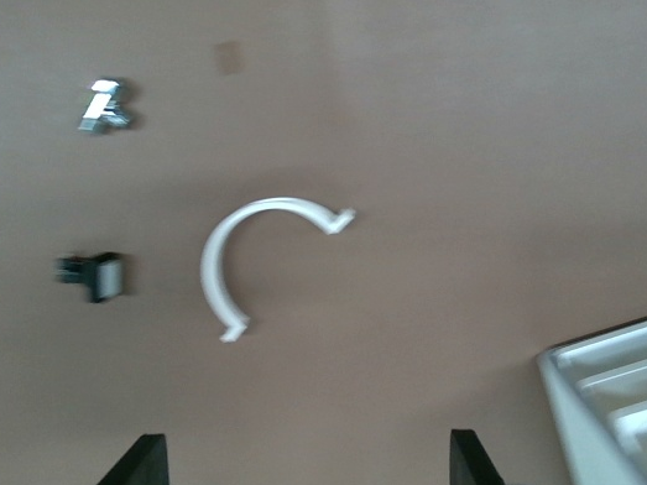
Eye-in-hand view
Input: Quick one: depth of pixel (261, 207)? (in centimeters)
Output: Approximately 49.5 cm.
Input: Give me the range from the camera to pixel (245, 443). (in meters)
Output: Around 0.584 m.
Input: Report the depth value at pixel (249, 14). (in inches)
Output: 18.0 in or so.
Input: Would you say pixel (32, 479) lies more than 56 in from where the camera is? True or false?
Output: false
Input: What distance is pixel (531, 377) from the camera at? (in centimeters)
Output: The camera is 54.8 cm from pixel (531, 377).
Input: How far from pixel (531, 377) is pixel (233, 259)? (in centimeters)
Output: roughly 37.1 cm
